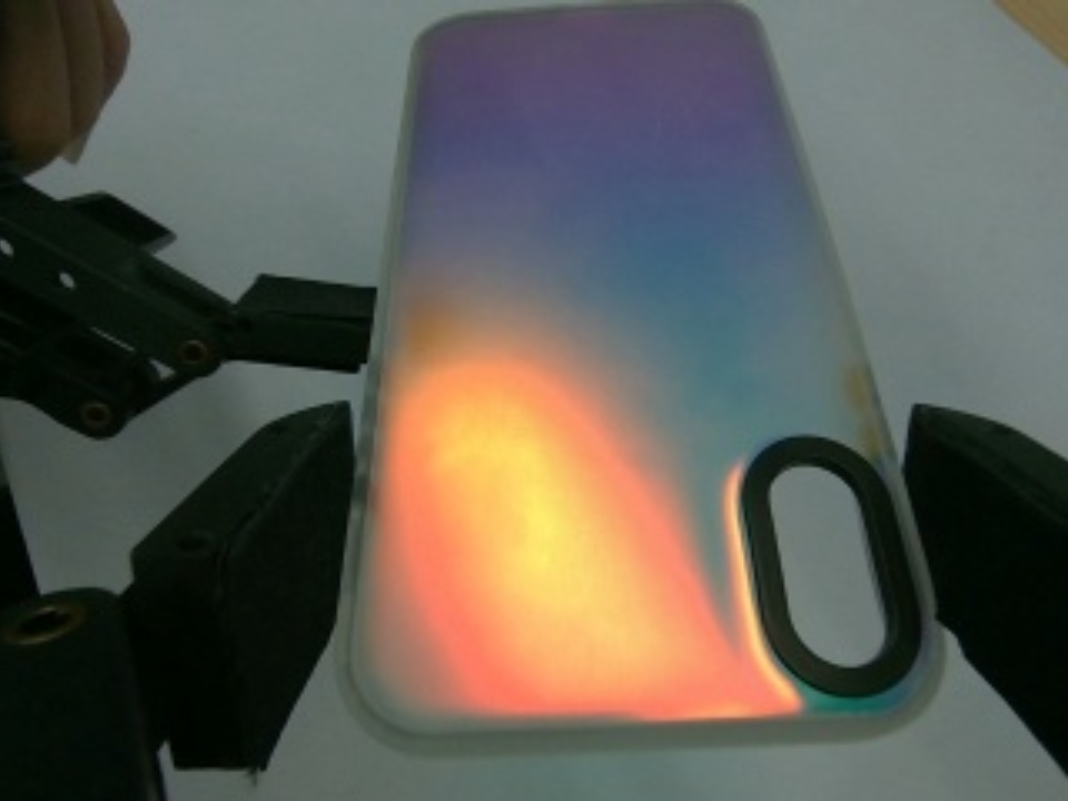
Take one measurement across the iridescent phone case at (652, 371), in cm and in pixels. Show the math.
True span ≈ 6.1 cm
Endpoints: (371, 380), (864, 366)
Apparent span = √((864 − 371)² + (380 − 366)²) = 493 px
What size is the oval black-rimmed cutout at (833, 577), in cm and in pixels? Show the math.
True span ≈ 2.8 cm
Endpoints: (809, 438), (854, 695)
Apparent span = √((854 − 809)² + (695 − 438)²) = 261 px
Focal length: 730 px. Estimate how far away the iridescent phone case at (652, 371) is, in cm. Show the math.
Depth = focal length × true span ÷ apparent span = 730 × 6.1 ÷ 493 = 9.0 cm
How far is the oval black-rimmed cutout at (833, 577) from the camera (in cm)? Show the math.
Depth = focal length × true span ÷ apparent span = 730 × 2.8 ÷ 261 = 7.8 cm
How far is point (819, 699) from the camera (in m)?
0.074
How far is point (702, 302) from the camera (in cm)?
9.4
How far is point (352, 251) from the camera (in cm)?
31.6
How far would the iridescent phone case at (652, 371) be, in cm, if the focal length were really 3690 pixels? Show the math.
Depth = focal length × true span ÷ apparent span = 3690 × 6.1 ÷ 493 = 45.7 cm
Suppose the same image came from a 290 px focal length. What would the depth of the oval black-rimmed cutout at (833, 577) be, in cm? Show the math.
Depth = focal length × true span ÷ apparent span = 290 × 2.8 ÷ 261 = 3.1 cm
